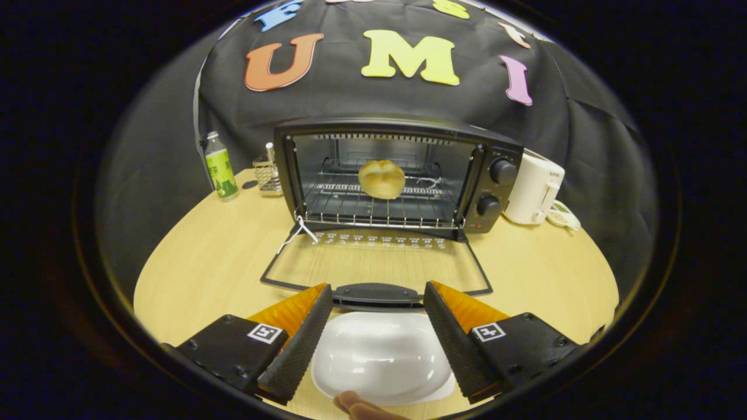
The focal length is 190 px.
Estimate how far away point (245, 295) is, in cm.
18.1
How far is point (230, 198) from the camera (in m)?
0.395
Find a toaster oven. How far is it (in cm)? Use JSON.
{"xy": [395, 238], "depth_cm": 30.1}
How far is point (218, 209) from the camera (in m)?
0.366
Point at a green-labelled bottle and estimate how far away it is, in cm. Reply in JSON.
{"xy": [222, 174], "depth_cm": 34.6}
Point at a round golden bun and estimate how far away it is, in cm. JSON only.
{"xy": [380, 174], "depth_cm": 25.6}
